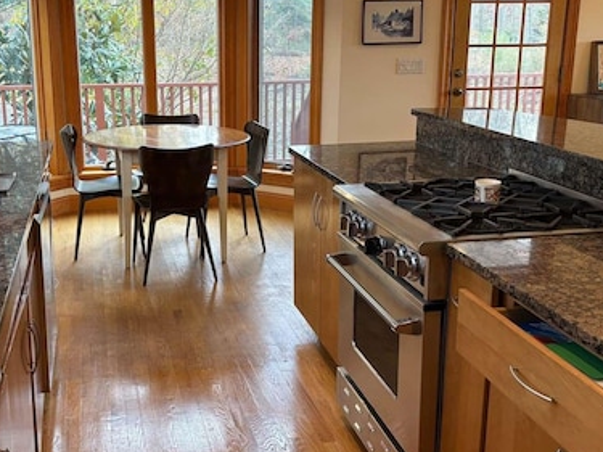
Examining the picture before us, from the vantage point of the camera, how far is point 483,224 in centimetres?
210

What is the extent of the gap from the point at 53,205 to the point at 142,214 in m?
1.46

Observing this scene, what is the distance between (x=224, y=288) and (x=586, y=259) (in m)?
2.62

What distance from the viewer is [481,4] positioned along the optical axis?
5.52 metres

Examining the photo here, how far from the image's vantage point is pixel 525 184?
265 centimetres

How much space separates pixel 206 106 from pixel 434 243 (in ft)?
14.1

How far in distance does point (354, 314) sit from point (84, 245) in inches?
114

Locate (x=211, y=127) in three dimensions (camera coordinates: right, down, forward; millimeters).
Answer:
(-610, -663, 4993)

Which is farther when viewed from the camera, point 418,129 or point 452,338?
point 418,129

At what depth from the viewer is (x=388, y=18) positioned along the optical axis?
535cm

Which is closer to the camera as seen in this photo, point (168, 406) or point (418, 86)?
point (168, 406)

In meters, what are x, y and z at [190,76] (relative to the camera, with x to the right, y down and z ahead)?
(-0.89, -1.19, 5.87)

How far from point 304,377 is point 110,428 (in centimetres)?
85

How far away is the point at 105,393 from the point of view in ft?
9.74

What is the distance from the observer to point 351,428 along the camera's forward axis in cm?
272

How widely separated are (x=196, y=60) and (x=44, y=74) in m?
1.19

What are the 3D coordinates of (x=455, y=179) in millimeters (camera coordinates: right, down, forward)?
(556, -170, 2757)

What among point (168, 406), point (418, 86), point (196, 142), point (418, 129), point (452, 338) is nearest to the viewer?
point (452, 338)

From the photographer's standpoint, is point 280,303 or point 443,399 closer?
point 443,399

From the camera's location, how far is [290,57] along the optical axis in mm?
5772

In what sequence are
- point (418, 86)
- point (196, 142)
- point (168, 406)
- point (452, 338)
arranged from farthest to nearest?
point (418, 86)
point (196, 142)
point (168, 406)
point (452, 338)

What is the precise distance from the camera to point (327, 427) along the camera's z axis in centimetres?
278

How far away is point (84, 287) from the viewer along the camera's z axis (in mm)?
4159
